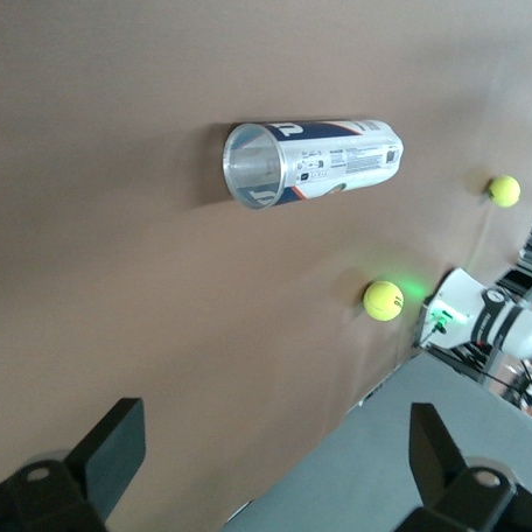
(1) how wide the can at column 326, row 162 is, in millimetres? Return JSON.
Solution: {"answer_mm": 69}
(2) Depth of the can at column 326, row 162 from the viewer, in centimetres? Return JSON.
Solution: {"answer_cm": 42.0}
